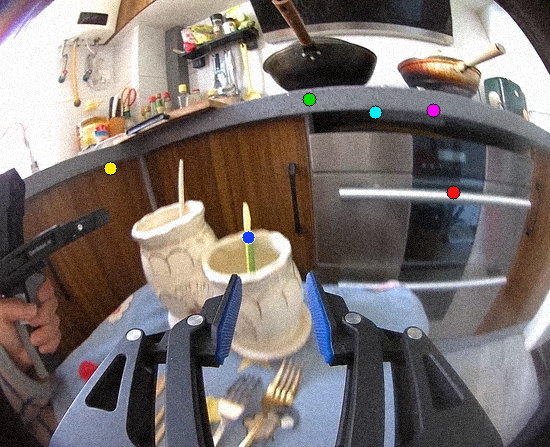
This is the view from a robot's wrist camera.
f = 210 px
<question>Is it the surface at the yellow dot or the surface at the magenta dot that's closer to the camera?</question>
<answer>The surface at the magenta dot.</answer>
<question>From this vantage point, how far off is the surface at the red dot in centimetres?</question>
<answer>28.4 centimetres.</answer>
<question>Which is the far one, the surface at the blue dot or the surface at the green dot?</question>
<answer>The surface at the green dot.</answer>
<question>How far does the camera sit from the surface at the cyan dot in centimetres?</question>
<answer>39.4 centimetres.</answer>
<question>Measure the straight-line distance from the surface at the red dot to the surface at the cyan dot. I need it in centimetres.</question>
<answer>24.8 centimetres.</answer>
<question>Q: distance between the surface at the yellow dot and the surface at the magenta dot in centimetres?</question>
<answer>72.6 centimetres.</answer>
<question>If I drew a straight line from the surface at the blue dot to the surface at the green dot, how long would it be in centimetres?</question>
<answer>26.7 centimetres.</answer>
